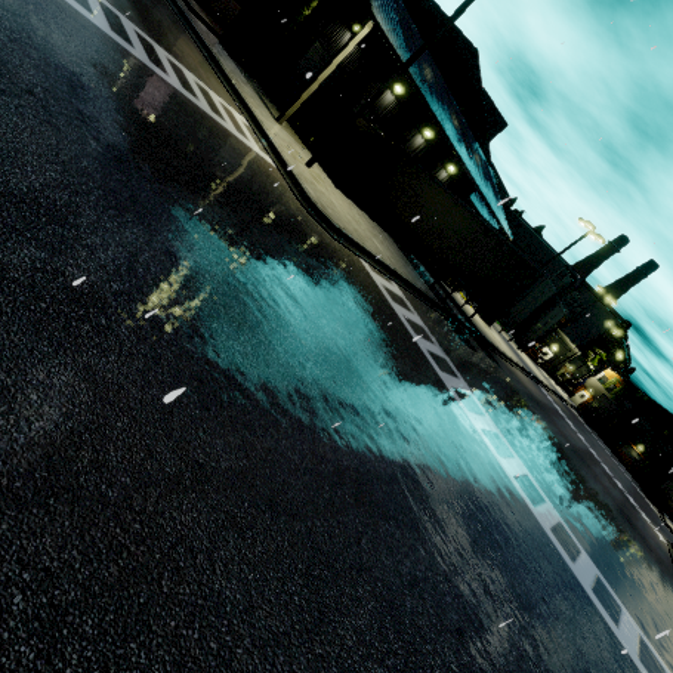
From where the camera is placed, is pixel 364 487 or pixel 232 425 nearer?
pixel 232 425

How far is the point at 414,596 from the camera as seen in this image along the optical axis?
5299mm

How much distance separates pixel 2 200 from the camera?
4002 millimetres

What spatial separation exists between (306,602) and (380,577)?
1.33 metres

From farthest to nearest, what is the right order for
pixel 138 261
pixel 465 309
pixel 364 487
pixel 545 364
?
1. pixel 545 364
2. pixel 465 309
3. pixel 364 487
4. pixel 138 261

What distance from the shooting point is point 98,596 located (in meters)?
2.63

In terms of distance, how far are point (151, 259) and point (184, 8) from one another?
70.9 ft

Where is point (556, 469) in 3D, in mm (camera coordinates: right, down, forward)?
(8525, 5176, 19415)

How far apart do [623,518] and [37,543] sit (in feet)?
99.4

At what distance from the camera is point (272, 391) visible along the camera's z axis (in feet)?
18.7

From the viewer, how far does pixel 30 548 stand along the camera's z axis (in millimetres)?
2492

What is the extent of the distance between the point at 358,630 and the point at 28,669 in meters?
2.80

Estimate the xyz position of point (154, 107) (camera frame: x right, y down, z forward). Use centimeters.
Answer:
(-368, -461, 913)

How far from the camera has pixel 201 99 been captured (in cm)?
1288

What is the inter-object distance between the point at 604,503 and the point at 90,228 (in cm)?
2637

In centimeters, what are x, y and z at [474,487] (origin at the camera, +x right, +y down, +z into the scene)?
(262, 291, 951)

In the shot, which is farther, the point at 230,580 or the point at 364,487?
the point at 364,487

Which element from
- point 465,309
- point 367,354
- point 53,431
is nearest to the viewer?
point 53,431

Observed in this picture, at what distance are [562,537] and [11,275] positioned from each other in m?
13.5

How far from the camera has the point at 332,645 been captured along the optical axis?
3.86 meters

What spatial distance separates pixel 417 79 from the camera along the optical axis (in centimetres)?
2231

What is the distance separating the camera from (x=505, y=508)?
10.3 meters

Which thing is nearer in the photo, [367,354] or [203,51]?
[367,354]
